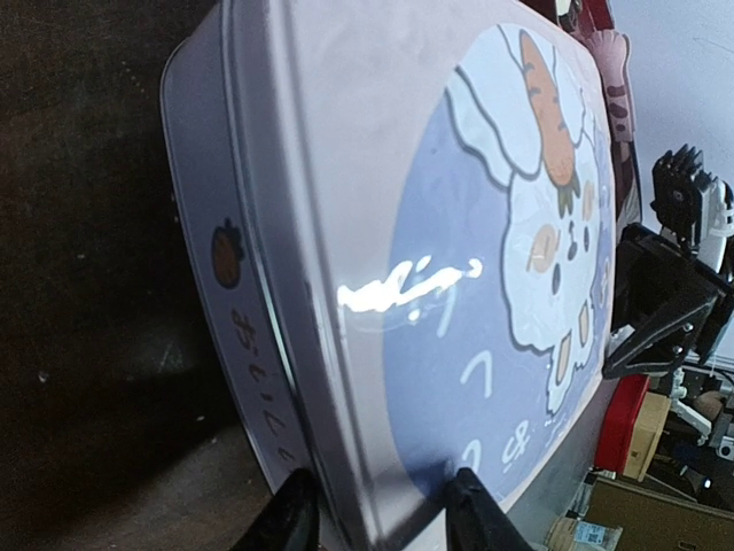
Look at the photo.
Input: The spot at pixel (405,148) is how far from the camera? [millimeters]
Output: 65 millimeters or so.
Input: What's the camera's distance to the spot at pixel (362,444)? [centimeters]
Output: Its depth is about 7 centimeters.
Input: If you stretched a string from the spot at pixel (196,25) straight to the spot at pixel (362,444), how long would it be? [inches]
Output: Roughly 4 inches.
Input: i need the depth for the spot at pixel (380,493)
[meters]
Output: 0.07 meters.
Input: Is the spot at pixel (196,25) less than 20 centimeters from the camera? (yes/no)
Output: Yes
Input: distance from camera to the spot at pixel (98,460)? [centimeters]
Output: It's about 8 centimeters away.
